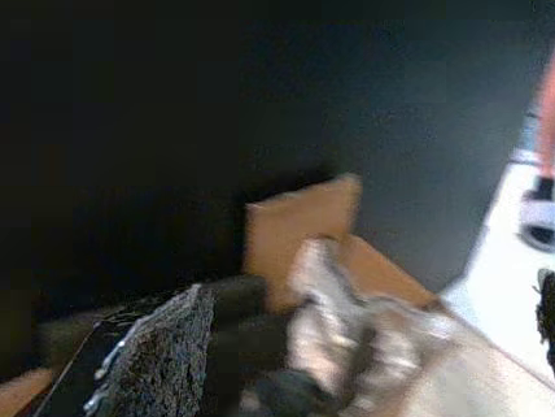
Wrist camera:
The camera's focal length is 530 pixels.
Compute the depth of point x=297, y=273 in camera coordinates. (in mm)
I'd estimate 594 millimeters.
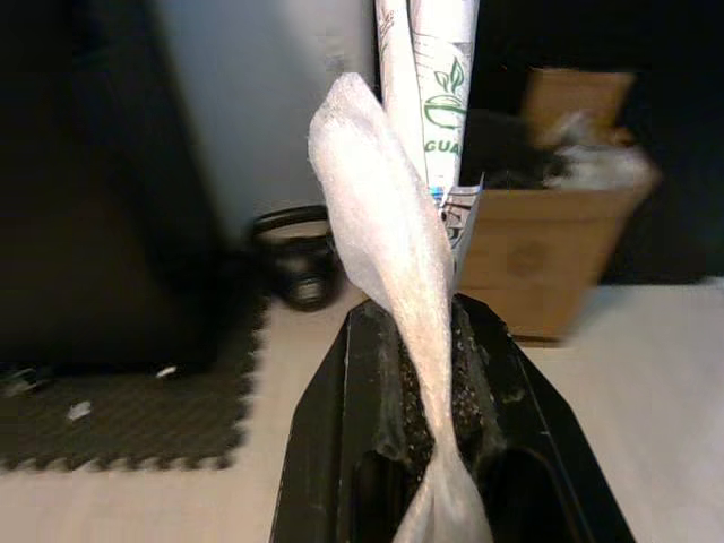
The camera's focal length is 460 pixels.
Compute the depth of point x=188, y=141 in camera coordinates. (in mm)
I'd estimate 890 millimeters.
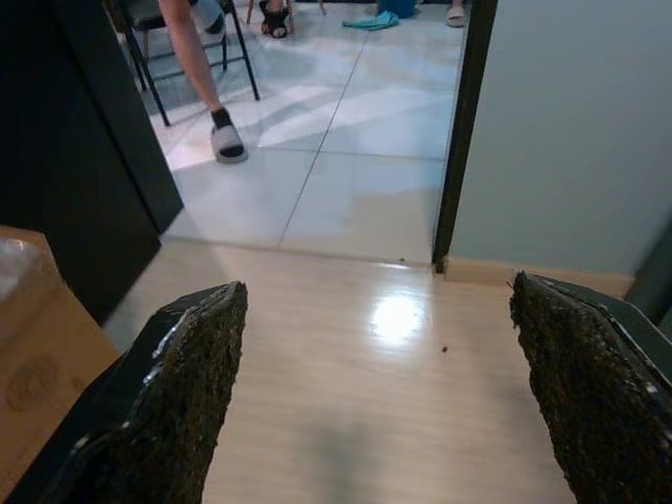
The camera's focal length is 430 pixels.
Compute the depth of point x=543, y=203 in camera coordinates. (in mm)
I'd estimate 889 millimeters.
